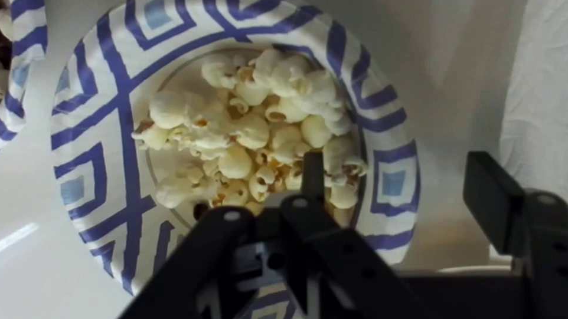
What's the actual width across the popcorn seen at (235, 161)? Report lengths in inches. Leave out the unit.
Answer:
0.5
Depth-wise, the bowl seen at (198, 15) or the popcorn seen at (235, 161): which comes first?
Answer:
bowl
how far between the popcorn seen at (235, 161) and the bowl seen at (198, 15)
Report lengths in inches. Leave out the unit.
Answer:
2.5
